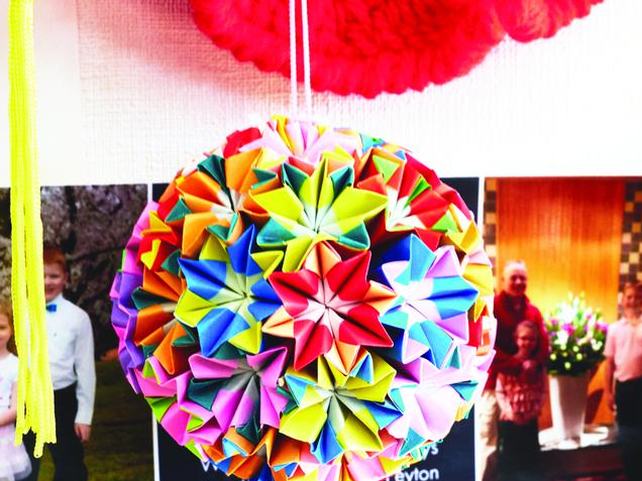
**What is the distance between the photo of family indoors at pixel (585, 365) and the colorful paper flower ball at pixel (305, 308), measured point to point?**
About 13.1cm.

**Give me the depth of the colorful paper flower ball at pixel (305, 308).**
About 25.6cm.

